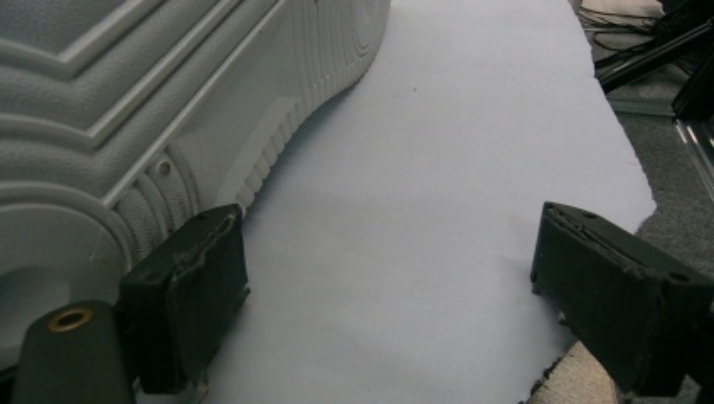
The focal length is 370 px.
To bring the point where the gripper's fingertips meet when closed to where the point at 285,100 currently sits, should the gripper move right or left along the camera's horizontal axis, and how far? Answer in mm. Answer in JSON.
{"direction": "left", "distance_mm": 31}

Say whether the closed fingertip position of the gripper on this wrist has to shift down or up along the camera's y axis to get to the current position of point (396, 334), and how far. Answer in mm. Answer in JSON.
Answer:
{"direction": "down", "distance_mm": 28}

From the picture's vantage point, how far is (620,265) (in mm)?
65

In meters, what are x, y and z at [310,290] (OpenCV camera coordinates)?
(-0.013, 0.025, 0.103)

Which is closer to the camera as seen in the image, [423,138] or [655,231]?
[423,138]

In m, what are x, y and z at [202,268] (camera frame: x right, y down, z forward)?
(-0.027, 0.012, 0.065)

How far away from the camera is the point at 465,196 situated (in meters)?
0.123

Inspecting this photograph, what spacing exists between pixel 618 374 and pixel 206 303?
76 millimetres

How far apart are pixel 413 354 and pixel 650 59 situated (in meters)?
1.478

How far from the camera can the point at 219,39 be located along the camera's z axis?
8.2cm

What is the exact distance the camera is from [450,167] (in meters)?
0.132

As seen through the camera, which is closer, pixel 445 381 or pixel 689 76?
pixel 445 381

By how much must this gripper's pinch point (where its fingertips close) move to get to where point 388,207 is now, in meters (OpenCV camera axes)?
(0.002, -0.004, 0.009)

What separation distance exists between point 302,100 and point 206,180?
0.050 meters

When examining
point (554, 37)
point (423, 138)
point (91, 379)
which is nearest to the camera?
point (91, 379)

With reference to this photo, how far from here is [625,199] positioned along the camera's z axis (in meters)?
0.118

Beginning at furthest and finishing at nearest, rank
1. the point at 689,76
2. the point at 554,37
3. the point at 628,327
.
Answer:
1. the point at 689,76
2. the point at 554,37
3. the point at 628,327

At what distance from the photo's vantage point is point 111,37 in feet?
0.198

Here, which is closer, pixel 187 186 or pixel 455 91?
pixel 187 186

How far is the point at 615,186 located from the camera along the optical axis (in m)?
0.123

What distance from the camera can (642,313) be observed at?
6.0cm

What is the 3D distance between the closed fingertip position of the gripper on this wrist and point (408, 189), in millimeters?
20

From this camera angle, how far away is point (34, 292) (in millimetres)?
58

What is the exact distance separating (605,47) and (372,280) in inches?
67.97

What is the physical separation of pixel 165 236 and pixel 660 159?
1.303 metres

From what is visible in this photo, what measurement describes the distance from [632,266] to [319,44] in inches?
4.29

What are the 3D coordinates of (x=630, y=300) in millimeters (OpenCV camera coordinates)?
(47, 17, 62)
